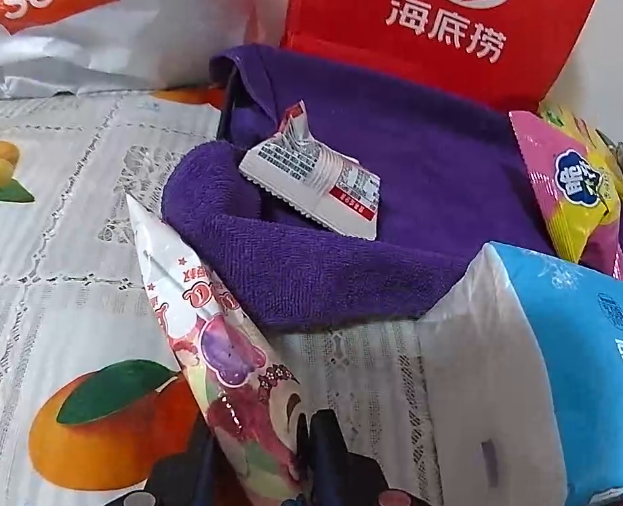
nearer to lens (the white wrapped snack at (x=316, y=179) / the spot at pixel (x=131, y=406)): spot at pixel (x=131, y=406)
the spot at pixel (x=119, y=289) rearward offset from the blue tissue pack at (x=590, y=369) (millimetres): 48
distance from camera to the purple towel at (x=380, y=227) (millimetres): 205
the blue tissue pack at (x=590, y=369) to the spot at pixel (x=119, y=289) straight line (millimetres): 161
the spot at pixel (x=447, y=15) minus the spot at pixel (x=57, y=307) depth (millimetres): 133
